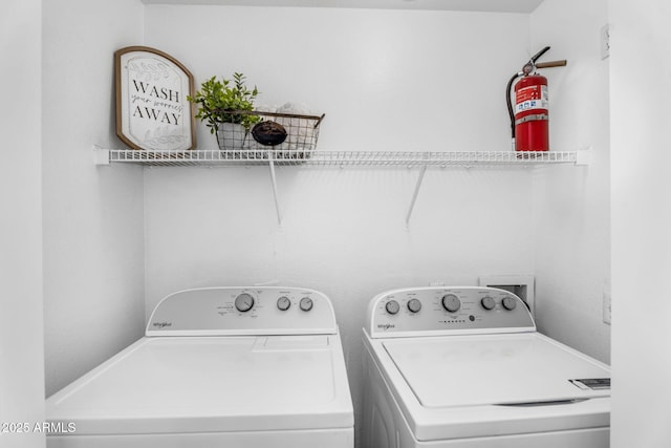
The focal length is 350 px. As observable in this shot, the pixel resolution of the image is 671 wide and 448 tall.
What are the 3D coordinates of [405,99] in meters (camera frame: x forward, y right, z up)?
(1.66, 0.33, 0.59)

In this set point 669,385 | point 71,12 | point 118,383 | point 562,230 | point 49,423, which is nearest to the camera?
point 669,385

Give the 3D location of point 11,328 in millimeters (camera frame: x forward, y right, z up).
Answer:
(654, -602, -195)

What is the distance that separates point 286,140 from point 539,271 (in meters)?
1.30

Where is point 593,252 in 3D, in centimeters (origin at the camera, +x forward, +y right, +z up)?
(132, 97, -11)

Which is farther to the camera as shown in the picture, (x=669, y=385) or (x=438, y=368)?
(x=438, y=368)

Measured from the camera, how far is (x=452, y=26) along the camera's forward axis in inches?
65.7

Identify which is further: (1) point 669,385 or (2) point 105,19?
(2) point 105,19

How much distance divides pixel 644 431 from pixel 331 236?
1206 mm

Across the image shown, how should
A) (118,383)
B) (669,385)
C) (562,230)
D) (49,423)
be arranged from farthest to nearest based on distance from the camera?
(562,230), (118,383), (49,423), (669,385)

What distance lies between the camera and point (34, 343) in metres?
0.70

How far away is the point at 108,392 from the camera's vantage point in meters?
0.92

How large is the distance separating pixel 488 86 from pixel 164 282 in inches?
69.7

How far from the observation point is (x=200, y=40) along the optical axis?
5.27 ft

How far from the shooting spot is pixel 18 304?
67 cm

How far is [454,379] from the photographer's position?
976mm

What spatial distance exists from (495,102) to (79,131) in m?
1.72

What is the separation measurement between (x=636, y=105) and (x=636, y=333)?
1.36 ft

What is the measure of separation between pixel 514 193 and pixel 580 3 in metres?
0.79

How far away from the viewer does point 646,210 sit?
625 mm

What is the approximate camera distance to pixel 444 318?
1400 millimetres

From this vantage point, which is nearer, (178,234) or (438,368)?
(438,368)

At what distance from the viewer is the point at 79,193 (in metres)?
1.18
